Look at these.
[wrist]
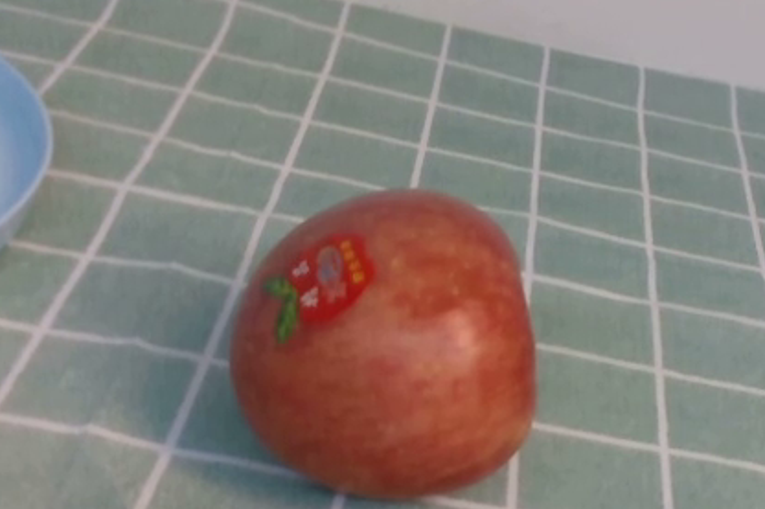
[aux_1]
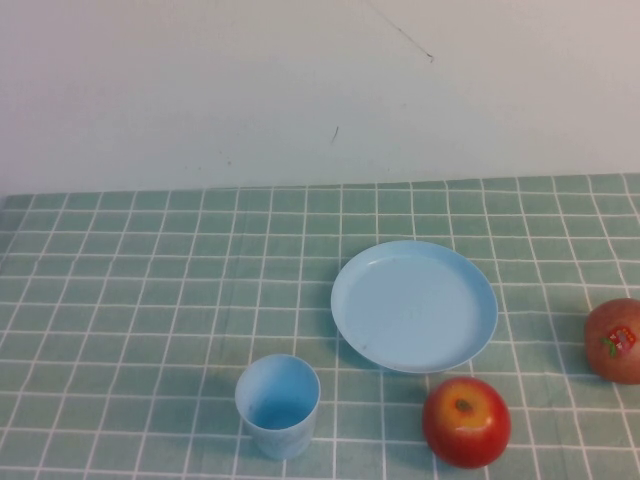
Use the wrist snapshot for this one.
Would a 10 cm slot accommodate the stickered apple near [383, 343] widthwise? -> Yes
